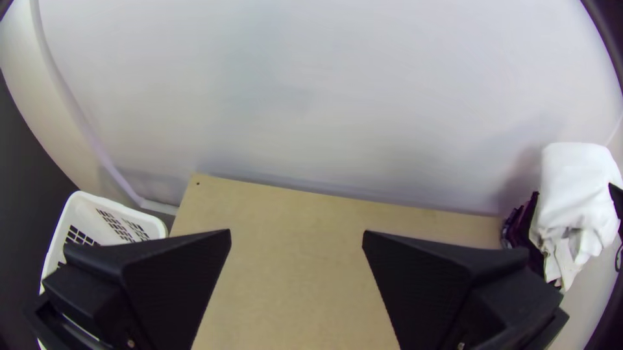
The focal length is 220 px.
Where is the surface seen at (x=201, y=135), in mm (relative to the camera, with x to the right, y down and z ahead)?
(-211, -99, 464)

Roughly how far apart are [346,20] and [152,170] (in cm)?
66.8

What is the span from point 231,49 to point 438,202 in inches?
25.87

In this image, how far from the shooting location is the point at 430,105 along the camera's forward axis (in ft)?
1.11

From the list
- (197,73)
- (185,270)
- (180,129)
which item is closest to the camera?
(185,270)

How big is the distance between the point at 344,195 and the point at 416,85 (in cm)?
35.4

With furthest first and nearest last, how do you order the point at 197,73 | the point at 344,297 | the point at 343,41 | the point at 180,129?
1. the point at 180,129
2. the point at 344,297
3. the point at 197,73
4. the point at 343,41

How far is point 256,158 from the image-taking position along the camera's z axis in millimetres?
513

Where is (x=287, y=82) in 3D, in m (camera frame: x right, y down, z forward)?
(-0.013, -0.160, 0.346)

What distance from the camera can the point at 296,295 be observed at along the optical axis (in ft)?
1.23

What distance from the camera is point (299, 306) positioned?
363 mm

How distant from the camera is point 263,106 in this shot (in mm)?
392

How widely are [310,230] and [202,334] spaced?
0.30 m

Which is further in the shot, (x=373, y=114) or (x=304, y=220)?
(x=304, y=220)

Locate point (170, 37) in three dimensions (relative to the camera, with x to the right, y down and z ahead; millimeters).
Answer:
(-206, -233, 270)

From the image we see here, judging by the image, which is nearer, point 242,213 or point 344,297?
point 344,297

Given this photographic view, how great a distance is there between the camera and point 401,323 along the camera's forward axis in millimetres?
67

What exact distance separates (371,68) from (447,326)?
1.141ft

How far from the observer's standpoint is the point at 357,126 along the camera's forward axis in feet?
1.34

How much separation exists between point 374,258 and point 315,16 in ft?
0.99

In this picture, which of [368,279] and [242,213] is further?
[242,213]

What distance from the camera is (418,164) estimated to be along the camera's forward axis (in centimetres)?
46.5

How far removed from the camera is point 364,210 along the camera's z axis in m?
0.49
